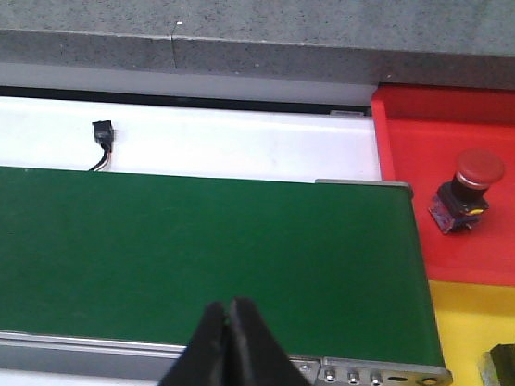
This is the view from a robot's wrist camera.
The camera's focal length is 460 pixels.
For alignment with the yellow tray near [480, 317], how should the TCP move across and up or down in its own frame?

right: 20.0 cm; down: 14.0 cm

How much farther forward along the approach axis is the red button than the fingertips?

26.6 cm

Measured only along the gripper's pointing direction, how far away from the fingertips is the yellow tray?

22.2 cm

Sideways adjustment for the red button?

right: 20.2 cm

